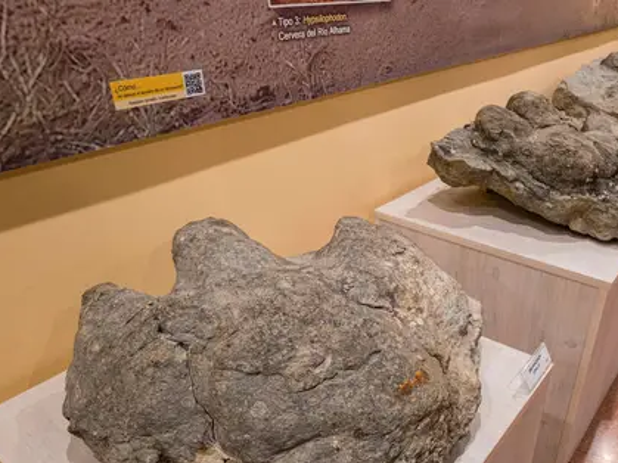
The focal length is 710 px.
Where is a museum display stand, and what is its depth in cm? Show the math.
Location: (542, 292)
Opposite edges: (438, 180), (615, 375)
Size in the image = sqrt((615 - 438)^2 + (375 - 180)^2) = 263 px
True size ≈ 54.4 cm
Depth = focal length * true size / size in the image = 710 * 54.4 / 263 = 146.9 cm
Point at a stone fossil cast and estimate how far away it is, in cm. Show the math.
Location: (279, 381)
Opposite edges: (67, 398), (477, 366)
Size in the image = sqrt((477 - 67)^2 + (398 - 366)^2) = 411 px
True size ≈ 49.4 cm
Depth = focal length * true size / size in the image = 710 * 49.4 / 411 = 85.3 cm
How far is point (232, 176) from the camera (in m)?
1.251
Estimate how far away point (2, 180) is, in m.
0.958
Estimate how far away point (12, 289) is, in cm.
101.9
